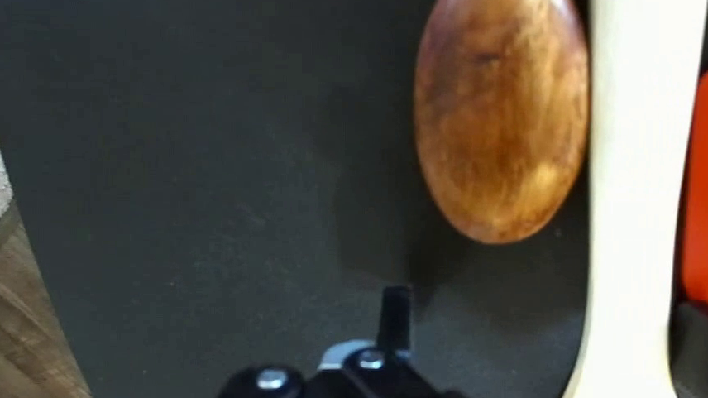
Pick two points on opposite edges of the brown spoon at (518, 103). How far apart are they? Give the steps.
Actual size ≈ 3.8 cm
Edge pixels: (413, 103), (589, 103)
Apparent size = 589 − 413 = 176 px
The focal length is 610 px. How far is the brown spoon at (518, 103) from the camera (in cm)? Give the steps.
Depth = focal length × actual size / apparent size = 610 × 3.8 / 176 = 13.2 cm
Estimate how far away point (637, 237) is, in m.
0.144
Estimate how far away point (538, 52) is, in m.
0.121
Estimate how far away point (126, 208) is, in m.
0.178
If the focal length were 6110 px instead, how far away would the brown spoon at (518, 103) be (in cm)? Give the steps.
Depth = focal length × actual size / apparent size = 6110 × 3.8 / 176 = 131.9 cm
